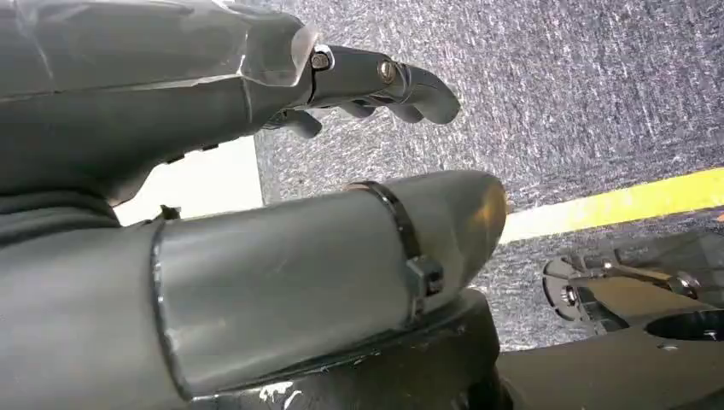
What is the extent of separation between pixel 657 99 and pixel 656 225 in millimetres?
164

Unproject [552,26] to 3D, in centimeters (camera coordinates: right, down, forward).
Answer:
(29.5, -27.7, 56.5)

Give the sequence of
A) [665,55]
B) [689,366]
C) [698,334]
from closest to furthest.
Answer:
1. [689,366]
2. [698,334]
3. [665,55]

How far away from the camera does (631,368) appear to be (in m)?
0.128

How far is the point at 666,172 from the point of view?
18.42 inches

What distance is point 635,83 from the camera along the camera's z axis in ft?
1.611

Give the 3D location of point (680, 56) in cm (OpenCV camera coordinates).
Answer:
(39.9, -18.8, 45.8)

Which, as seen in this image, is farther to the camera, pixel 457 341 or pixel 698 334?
pixel 698 334

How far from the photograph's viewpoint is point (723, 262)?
0.419 m

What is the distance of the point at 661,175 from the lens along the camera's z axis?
472mm

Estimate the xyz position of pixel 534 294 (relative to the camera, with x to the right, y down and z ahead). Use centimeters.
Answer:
(27.8, 14.0, 59.3)

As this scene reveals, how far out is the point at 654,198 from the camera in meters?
0.477

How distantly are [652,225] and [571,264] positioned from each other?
0.362ft

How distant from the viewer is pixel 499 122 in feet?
2.074

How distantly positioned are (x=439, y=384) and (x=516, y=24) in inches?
26.21

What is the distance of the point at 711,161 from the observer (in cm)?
43.8

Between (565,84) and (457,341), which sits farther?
(565,84)

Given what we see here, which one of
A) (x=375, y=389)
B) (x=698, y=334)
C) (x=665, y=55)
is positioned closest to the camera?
(x=375, y=389)

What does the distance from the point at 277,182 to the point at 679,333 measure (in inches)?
41.11

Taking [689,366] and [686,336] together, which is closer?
[689,366]

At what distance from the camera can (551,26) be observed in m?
0.566

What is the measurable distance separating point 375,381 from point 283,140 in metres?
1.071

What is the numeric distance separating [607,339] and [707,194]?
1.364 ft
